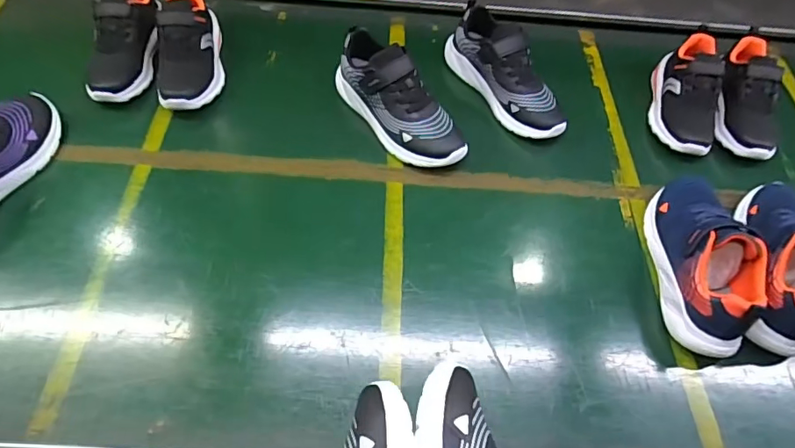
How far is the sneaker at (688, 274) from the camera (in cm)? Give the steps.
Edge pixels: (691, 177), (730, 357)
Real size across the view ≈ 23.0 cm
Size in pixels = √((730 - 691)² + (357 - 177)²) = 184 px
Focal length ≈ 490 px
Depth = focal length × real size / size in pixels = 490 × 23.0 / 184 = 61.2 cm
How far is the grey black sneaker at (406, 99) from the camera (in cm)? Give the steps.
Edge pixels: (349, 29), (443, 167)
Real size across the view ≈ 24.2 cm
Size in pixels = √((443 - 349)² + (167 - 29)²) = 167 px
Depth = focal length × real size / size in pixels = 490 × 24.2 / 167 = 71.0 cm
